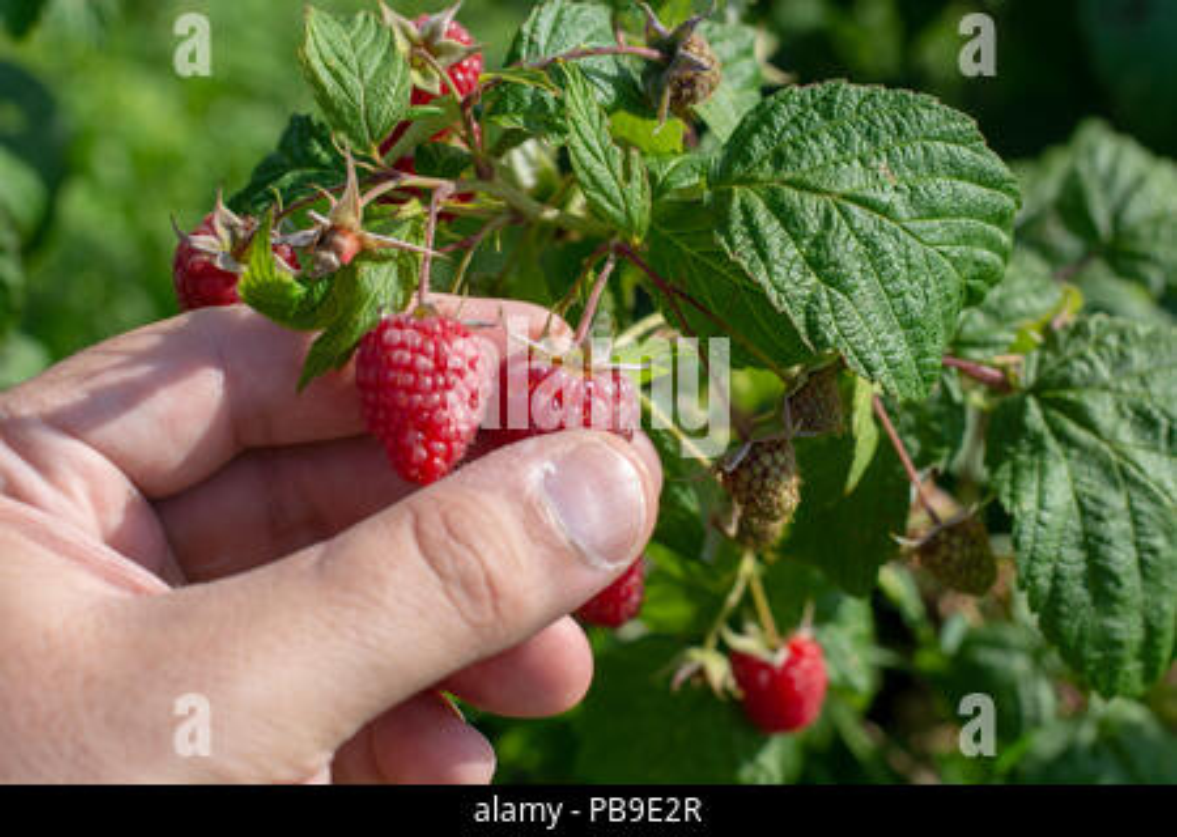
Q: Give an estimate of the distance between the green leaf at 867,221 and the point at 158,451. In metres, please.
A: ~0.121 m
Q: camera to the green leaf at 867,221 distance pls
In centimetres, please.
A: ~27.4 cm
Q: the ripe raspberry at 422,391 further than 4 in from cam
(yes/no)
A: yes
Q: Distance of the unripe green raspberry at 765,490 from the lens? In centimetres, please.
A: ~28.6 cm
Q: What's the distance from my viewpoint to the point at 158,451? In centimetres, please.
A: ~31.0 cm
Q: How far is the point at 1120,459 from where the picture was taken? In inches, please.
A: ~12.5 in
